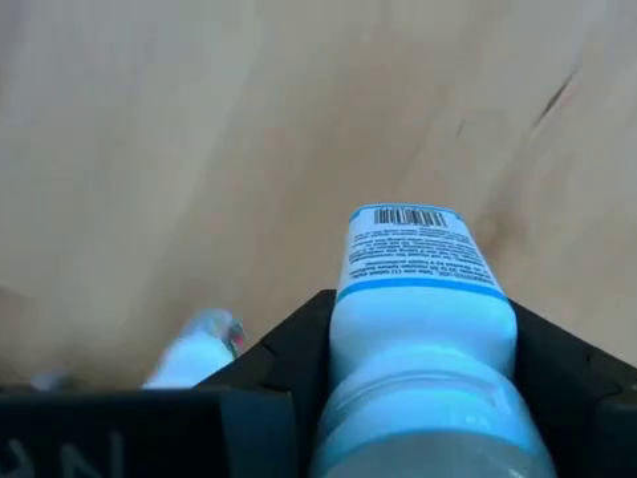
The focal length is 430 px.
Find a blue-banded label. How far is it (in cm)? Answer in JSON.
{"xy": [413, 250], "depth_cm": 10.6}
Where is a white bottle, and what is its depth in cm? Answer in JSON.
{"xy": [425, 417], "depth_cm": 6.6}
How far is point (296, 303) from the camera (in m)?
0.244
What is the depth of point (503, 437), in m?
0.064
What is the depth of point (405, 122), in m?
0.225
